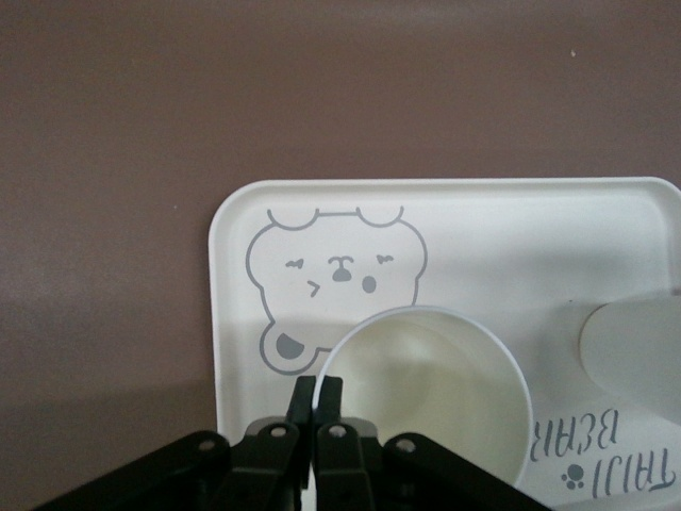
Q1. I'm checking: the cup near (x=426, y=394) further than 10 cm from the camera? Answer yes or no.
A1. yes

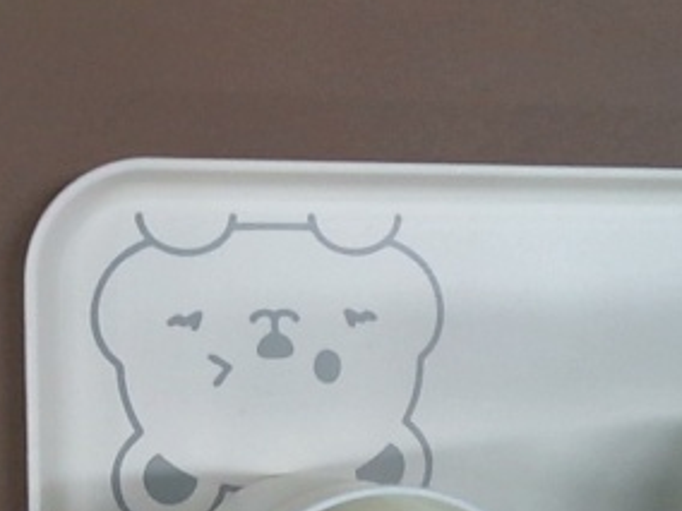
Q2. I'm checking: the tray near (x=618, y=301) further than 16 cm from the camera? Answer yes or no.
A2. yes

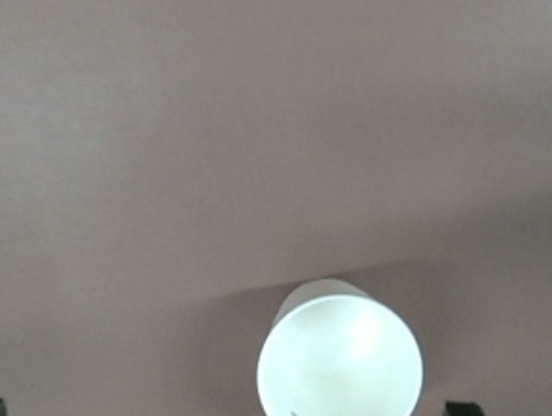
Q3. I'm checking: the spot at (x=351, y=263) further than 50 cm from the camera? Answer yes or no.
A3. no

